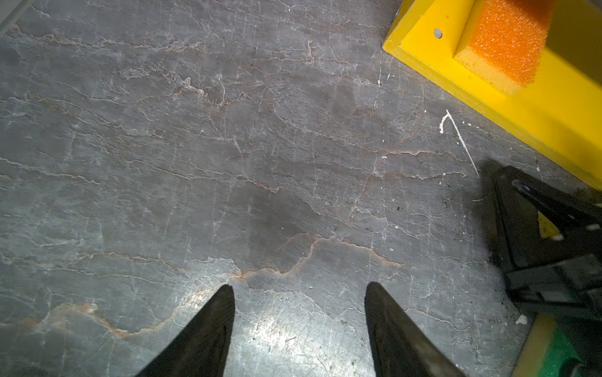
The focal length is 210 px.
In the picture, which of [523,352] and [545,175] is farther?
[545,175]

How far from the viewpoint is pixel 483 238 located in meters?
0.200

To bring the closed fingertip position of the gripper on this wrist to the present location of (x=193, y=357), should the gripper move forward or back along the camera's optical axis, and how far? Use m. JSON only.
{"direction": "back", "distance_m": 0.032}

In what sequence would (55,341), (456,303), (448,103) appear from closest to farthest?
1. (55,341)
2. (456,303)
3. (448,103)

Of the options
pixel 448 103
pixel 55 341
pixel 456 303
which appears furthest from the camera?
pixel 448 103

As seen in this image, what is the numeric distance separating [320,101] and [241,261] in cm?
14.4

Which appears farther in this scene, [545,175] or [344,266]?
[545,175]

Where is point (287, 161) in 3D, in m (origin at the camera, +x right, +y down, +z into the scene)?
(-0.011, -0.014, 0.179)

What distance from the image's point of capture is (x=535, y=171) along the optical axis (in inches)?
8.71

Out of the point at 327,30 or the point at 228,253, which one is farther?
the point at 327,30

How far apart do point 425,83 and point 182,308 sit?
0.925 ft

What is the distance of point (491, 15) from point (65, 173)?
1.239 ft

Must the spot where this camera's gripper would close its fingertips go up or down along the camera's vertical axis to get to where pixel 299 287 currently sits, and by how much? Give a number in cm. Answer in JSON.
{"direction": "down", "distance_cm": 2.9}

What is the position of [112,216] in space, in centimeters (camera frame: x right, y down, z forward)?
(-13.6, 2.5, 15.2)

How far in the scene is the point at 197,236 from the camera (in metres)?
0.159

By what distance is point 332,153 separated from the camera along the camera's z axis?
7.33 inches

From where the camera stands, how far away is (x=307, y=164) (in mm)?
181

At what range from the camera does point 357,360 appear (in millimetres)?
166

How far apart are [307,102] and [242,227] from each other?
0.114m

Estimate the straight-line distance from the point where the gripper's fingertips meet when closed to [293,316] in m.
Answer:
0.084

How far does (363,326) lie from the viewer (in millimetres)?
171

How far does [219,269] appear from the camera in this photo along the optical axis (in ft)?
0.521

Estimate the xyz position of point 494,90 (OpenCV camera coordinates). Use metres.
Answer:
(0.195, -0.083, 0.211)

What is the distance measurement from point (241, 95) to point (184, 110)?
0.047 m

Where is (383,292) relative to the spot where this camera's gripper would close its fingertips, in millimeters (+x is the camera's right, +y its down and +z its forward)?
(34, -8, -10)

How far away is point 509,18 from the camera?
0.199 m
